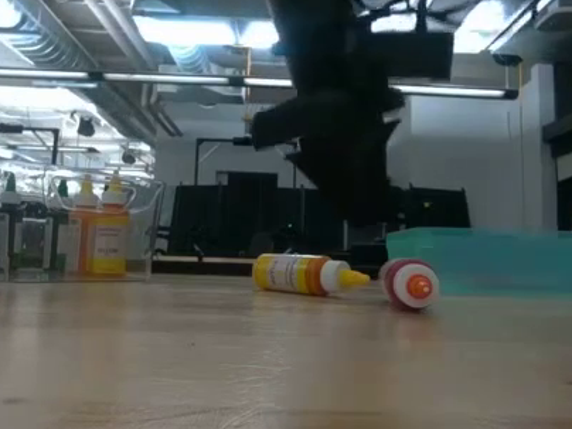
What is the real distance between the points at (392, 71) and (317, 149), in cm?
6.8
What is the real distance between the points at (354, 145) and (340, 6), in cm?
9.3
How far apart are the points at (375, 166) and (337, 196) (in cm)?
5.8
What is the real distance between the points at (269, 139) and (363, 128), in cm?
12.6
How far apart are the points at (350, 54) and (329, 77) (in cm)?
2.0
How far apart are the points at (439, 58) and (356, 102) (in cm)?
6.1
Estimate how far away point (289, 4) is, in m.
0.306
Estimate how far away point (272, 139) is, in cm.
26.3
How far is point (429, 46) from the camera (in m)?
0.279
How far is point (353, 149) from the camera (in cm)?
29.8
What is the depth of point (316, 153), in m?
0.313
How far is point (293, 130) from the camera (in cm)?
25.6
